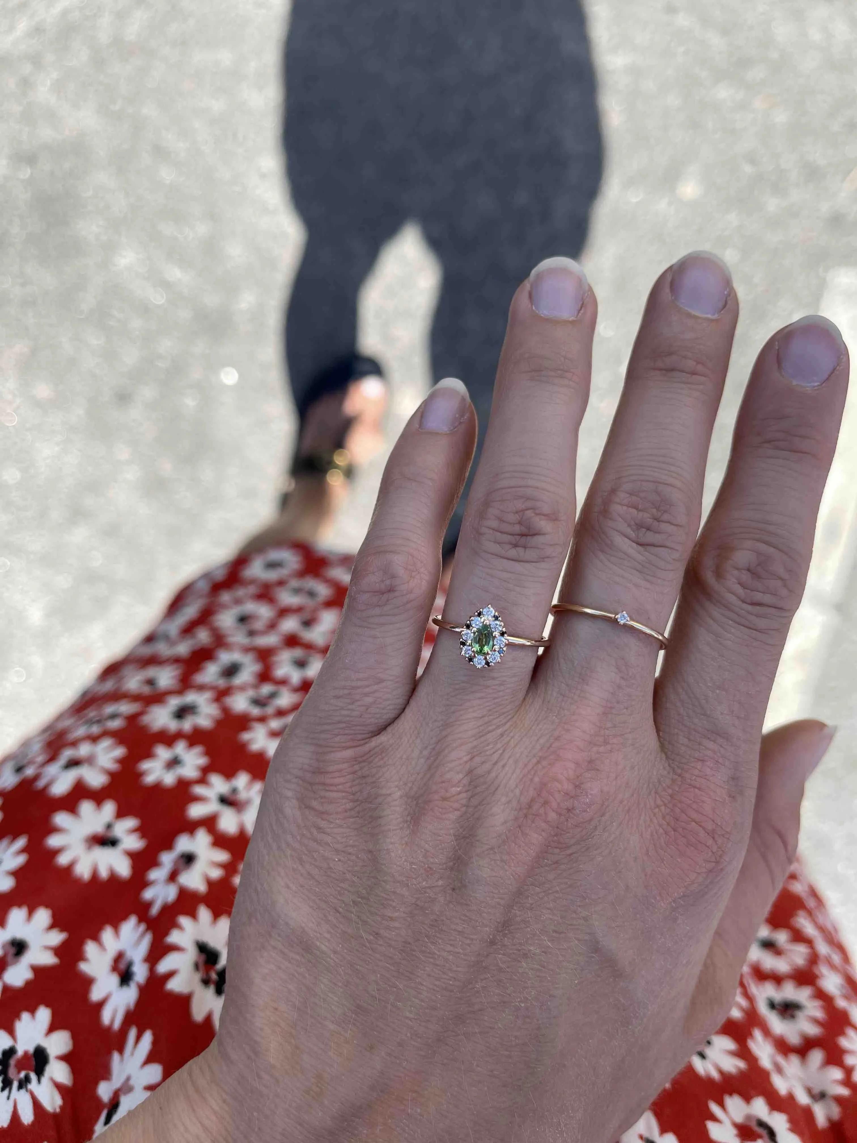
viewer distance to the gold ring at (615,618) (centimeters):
15.8
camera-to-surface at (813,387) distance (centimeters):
15.9
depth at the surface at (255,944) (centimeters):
16.0
